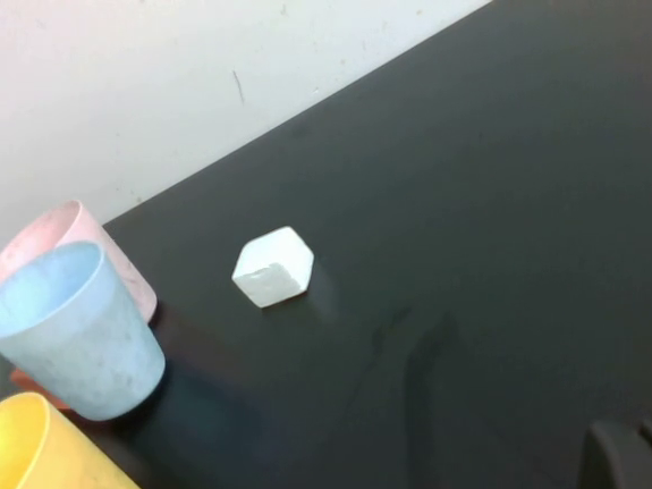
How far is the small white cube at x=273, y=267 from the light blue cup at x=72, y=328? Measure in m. around 0.109 metres
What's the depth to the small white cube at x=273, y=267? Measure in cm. around 38.4 centimetres
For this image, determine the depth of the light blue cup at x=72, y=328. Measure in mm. around 355 millimetres
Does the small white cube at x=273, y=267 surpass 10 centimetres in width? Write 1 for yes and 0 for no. 0
